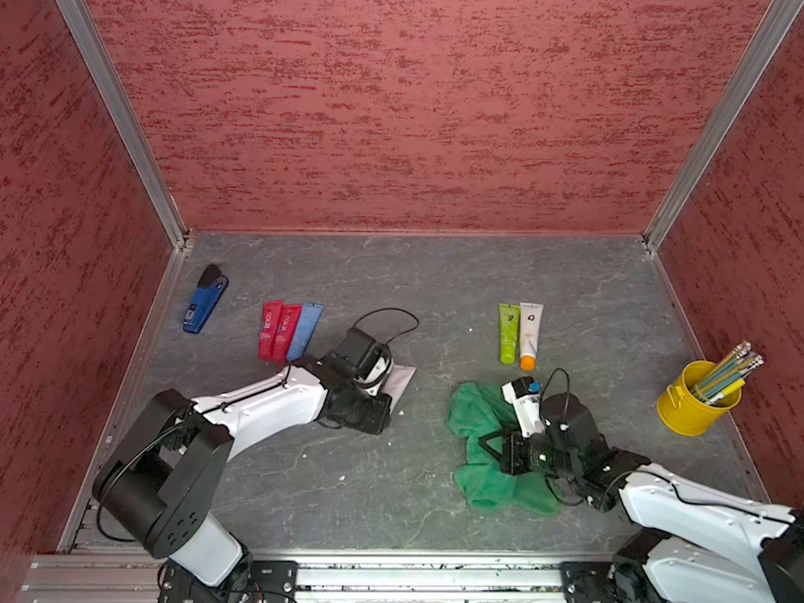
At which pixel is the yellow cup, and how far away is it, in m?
(679, 410), 0.869 m
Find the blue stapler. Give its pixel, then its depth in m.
(212, 286), 1.125 m
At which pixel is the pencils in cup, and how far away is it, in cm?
(728, 376), 84.0 cm
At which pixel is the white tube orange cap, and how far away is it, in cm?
(531, 313), 106.9 cm
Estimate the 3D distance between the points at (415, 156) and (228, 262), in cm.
50.2
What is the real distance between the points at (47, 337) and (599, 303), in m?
1.065
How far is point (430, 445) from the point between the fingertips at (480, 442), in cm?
9.2
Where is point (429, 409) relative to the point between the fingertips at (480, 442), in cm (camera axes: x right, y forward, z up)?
-8.5, 7.6, 3.8
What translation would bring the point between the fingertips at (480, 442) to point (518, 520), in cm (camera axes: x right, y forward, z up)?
5.3, -4.6, -11.5
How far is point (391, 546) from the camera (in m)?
0.794
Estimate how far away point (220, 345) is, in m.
1.033
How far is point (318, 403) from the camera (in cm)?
62.6
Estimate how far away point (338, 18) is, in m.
0.858
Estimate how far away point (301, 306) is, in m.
1.088
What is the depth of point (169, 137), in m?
1.057
